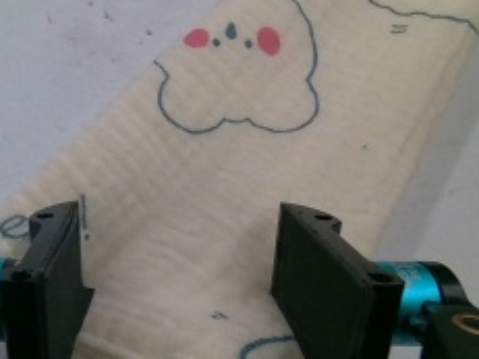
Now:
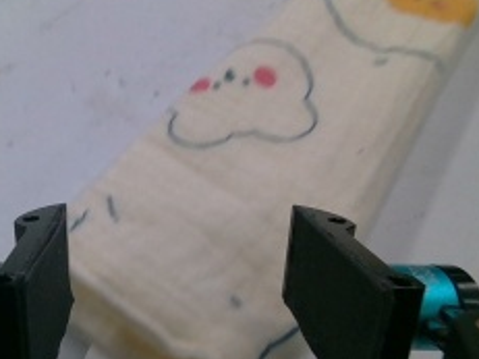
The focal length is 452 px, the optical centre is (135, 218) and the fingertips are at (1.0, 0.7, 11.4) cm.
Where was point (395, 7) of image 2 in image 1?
out of view
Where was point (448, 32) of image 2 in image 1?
out of view
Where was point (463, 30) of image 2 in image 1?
out of view
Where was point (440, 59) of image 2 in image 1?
[471, 24]
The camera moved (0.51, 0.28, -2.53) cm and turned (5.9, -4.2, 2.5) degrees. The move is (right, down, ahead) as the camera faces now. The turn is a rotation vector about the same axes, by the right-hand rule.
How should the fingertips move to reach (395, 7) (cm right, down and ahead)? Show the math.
Match in image 1: out of view, so can't triangulate
Estimated depth ≈ 18.3 cm
Right of the camera ≈ 10.7 cm
Down from the camera ≈ -8.6 cm
From the fingertips = (right, down, depth) - fingertips = (10.7, -8.6, 18.3) - (1.0, 0.7, 11.4) = (9.7, -9.3, 6.9) cm
Between the fingers? no
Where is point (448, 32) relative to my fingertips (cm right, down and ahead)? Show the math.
Match in image 1: out of view, so can't triangulate
Estimated depth ≈ 17.5 cm
Right of the camera ≈ 12.3 cm
Down from the camera ≈ -7.3 cm
From the fingertips = (right, down, depth) - fingertips = (12.3, -7.3, 17.5) - (1.0, 0.7, 11.4) = (11.3, -8.0, 6.1) cm
Between the fingers? no
